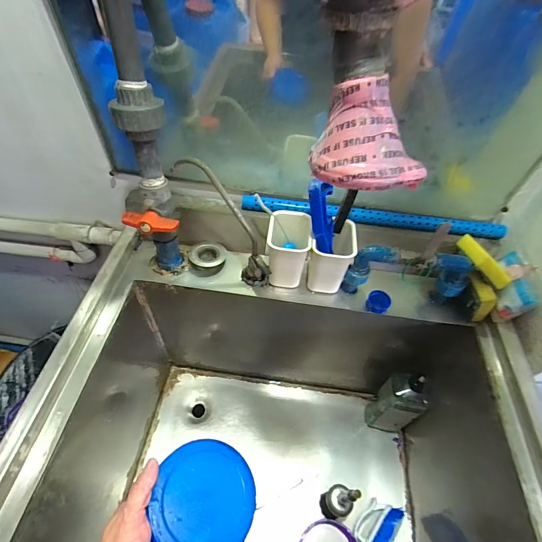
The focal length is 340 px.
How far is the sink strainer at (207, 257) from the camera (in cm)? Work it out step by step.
Opposite edges: (187, 257), (226, 257)
Real span ≈ 7.3 cm
Apparent span = 226 − 187 = 39 px
Depth = focal length × real span ÷ apparent span = 340 × 7.3 ÷ 39 = 63.6 cm
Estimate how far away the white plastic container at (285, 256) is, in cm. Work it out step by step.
Opposite edges: (292, 211), (283, 288)
Real span ≈ 13.6 cm
Apparent span = √((292 − 283)² + (288 − 211)²) = 78 px
Depth = focal length × real span ÷ apparent span = 340 × 13.6 ÷ 78 = 59.3 cm
